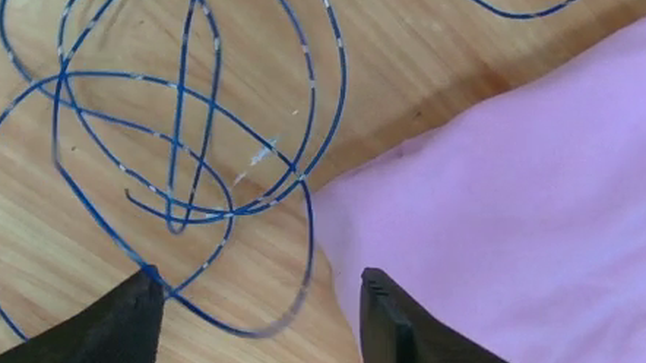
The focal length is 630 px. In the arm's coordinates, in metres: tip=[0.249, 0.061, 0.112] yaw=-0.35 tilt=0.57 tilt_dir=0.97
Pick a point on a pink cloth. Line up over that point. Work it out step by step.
Pink cloth: at (614, 224)
Where the gripper would land: (234, 170)
Gap right in the image ≈ 0.145 m
Gap up in the image ≈ -0.021 m
Image right, in the arm's axes = (cos(yaw), sin(yaw)) = (cos(-0.35), sin(-0.35)) = (0.939, -0.343)
Image up, in the arm's axes = (-sin(yaw), cos(yaw)) = (0.343, 0.939)
Move = gap right · image right + gap up · image up = 0.145 · (0.939, -0.343) + (-0.021) · (0.343, 0.939) = (0.129, -0.069) m
Target = tip + move = (0.249, 0.061) + (0.129, -0.069) = (0.378, -0.008) m
Distance to move = √(0.129² + (-0.069)²) = 0.146 m
Already lined up (within 0.02 m)? 0.146 ≥ 0.02, so no
